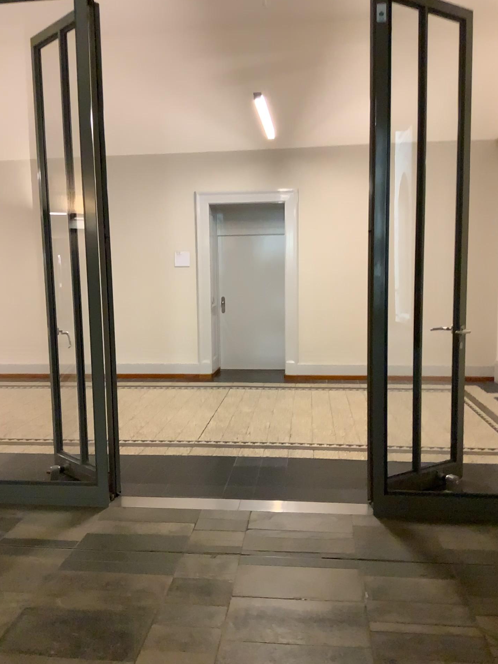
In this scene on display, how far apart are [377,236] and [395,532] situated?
64.6 inches

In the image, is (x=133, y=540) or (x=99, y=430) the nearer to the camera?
(x=133, y=540)

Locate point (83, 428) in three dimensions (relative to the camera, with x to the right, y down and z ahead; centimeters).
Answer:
(-114, 66, 386)

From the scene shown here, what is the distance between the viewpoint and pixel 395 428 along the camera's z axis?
394cm

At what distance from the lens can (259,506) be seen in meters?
3.44

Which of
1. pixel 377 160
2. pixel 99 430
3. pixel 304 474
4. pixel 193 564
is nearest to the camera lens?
pixel 193 564

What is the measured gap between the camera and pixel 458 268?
3.67m

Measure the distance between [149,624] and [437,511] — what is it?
1.76 metres

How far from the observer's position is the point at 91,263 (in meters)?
3.43

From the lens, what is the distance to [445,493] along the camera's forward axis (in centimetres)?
340

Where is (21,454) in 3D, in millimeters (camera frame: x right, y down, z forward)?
(-1758, 942, 4300)

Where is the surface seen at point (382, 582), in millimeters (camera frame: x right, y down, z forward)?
(622, 1168, 2613)

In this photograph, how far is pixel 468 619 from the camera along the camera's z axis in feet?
7.65

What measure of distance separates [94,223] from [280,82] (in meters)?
2.43

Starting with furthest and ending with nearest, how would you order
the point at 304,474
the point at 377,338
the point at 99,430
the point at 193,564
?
the point at 304,474 > the point at 99,430 > the point at 377,338 > the point at 193,564

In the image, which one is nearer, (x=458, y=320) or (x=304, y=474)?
(x=458, y=320)

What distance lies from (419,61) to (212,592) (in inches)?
123

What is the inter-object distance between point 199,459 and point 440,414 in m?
1.82

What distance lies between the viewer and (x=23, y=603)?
251 centimetres

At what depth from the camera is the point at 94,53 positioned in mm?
3208

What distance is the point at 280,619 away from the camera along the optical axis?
237cm

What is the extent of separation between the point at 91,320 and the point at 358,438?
8.31 ft

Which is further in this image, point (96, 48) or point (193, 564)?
point (96, 48)
